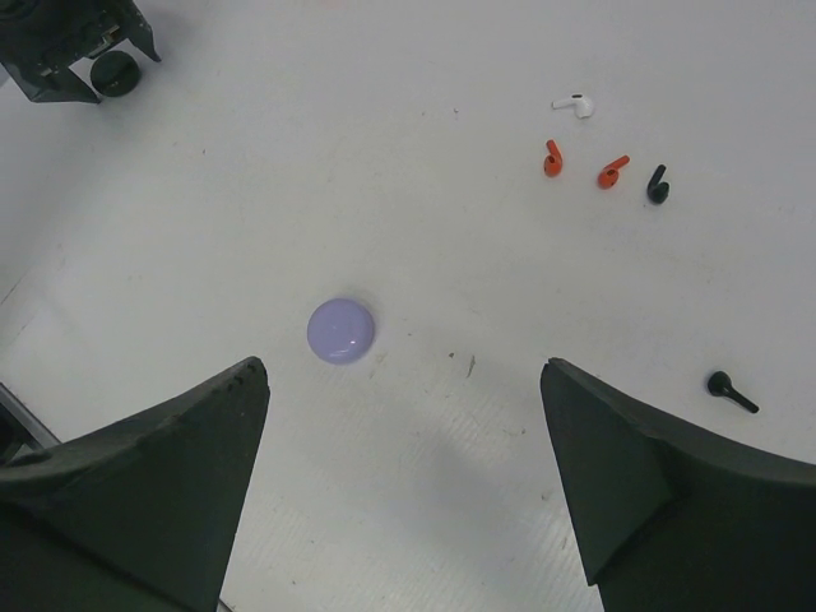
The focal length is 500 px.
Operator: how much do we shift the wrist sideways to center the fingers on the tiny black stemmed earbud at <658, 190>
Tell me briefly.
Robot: 179 mm to the right.
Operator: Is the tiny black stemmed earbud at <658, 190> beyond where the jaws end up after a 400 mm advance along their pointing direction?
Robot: no
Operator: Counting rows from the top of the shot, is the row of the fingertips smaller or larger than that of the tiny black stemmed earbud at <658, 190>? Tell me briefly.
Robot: The row number is larger for the fingertips.
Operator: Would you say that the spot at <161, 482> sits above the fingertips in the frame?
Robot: No.
